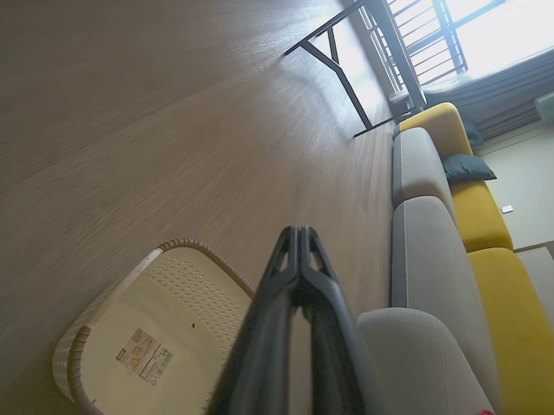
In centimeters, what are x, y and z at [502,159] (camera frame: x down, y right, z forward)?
(-50.1, 234.6, 266.1)

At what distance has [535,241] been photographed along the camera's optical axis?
1855mm

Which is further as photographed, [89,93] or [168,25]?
[168,25]

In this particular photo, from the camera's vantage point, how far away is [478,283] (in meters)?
1.576

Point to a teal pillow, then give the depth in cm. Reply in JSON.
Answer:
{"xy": [467, 168], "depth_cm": 227.8}

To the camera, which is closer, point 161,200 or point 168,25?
point 161,200

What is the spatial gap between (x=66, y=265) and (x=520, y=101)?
3.890 m

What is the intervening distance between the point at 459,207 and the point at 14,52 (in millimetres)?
2482

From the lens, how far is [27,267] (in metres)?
0.401

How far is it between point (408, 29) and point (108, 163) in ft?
11.507

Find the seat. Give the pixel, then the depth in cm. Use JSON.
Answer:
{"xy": [430, 357], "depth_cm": 61.4}

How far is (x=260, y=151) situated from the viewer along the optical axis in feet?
2.939

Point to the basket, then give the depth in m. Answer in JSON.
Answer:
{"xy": [194, 283], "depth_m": 0.492}

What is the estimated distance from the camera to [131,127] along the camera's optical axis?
0.588m

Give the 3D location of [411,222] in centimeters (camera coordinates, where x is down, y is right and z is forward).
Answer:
(8.9, 76.9, 155.5)

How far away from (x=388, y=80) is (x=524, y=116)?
1538mm

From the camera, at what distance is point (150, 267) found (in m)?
0.474

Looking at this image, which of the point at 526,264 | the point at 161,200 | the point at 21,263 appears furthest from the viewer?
the point at 526,264

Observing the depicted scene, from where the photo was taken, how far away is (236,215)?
72.8 cm

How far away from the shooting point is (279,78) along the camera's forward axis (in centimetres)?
115.6
